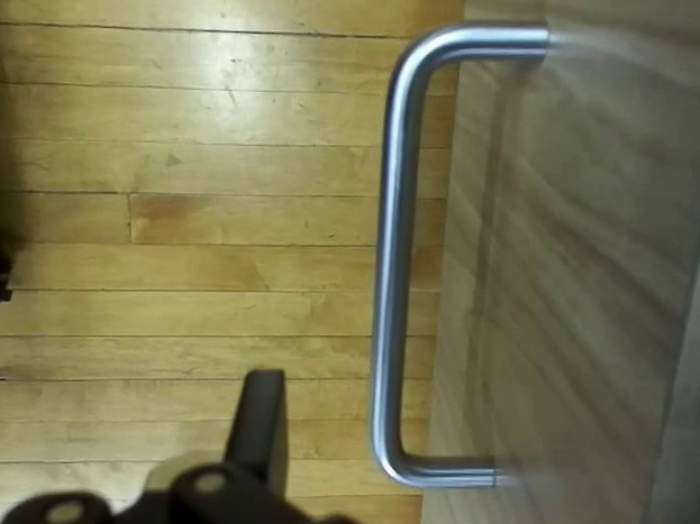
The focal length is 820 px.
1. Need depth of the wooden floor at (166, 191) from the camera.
97.5 centimeters
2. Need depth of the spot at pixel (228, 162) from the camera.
96.7 centimeters
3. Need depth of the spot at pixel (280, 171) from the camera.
97.3 centimeters
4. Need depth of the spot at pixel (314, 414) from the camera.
107.8 centimeters
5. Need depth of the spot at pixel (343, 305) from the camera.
102.7 centimeters
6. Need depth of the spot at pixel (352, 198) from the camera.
98.4 centimeters
